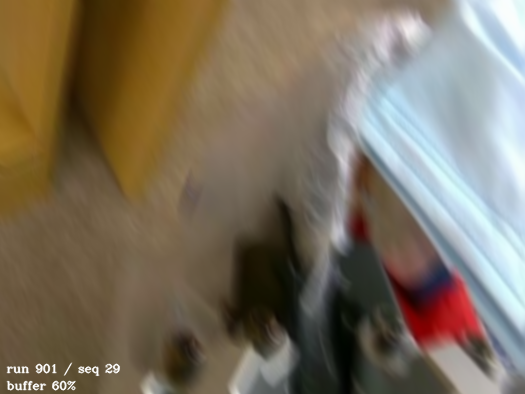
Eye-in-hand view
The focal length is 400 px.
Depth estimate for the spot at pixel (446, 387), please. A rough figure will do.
7 cm
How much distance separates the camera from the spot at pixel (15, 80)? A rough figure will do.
38 cm
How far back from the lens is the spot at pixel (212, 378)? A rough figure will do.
8 cm
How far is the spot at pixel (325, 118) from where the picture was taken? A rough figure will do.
13 cm
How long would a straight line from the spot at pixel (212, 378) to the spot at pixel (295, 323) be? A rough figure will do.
3 cm
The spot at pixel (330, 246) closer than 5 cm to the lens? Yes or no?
no
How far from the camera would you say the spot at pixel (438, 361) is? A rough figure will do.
8 cm
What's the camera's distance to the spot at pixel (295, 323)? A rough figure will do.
10 cm
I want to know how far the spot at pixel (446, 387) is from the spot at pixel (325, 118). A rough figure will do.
7 cm
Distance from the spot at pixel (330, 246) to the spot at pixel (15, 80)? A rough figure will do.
38 cm
